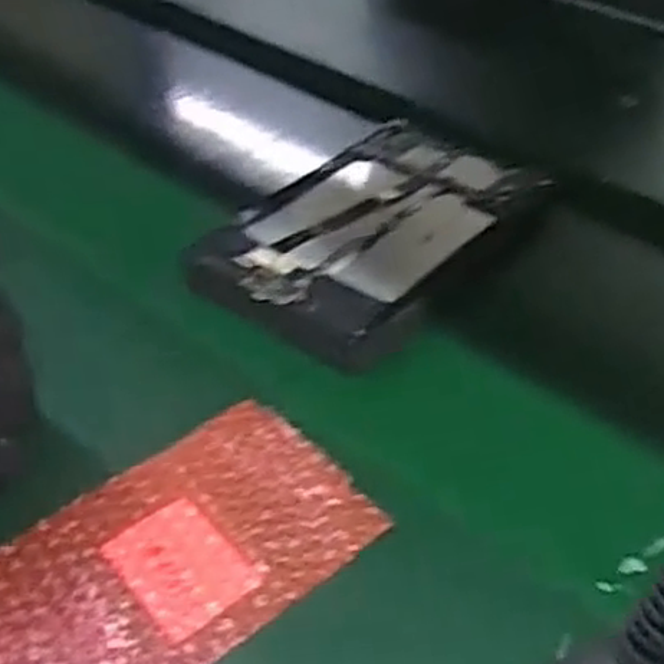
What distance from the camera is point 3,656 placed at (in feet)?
1.57

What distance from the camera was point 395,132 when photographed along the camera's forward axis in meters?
0.78

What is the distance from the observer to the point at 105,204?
0.76 m

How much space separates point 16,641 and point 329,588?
194mm

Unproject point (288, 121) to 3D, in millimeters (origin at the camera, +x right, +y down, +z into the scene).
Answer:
(-40, -196, 929)

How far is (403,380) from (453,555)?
0.10m

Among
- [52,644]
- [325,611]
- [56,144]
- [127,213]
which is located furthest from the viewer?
[56,144]

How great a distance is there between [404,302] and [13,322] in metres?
0.23

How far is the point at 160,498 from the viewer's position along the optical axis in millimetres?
538

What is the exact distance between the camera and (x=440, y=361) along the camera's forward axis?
612 mm

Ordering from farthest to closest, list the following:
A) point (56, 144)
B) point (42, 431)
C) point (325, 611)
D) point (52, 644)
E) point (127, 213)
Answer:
1. point (56, 144)
2. point (127, 213)
3. point (325, 611)
4. point (42, 431)
5. point (52, 644)

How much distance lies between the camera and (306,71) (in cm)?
91.9

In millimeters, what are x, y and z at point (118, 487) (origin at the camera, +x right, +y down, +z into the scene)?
(-111, 80, 542)

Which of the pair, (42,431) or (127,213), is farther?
(127,213)

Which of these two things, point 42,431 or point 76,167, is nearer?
point 42,431

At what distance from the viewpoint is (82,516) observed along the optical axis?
0.53m

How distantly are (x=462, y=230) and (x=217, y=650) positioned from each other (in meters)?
0.33

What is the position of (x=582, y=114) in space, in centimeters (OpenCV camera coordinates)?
(22.6, -19.6, 89.0)

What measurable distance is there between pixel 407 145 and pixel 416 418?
9.62 inches

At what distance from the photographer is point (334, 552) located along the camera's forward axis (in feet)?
1.67

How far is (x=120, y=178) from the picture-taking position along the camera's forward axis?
0.79 meters

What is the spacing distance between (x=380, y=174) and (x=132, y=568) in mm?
349

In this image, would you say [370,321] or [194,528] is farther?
[370,321]
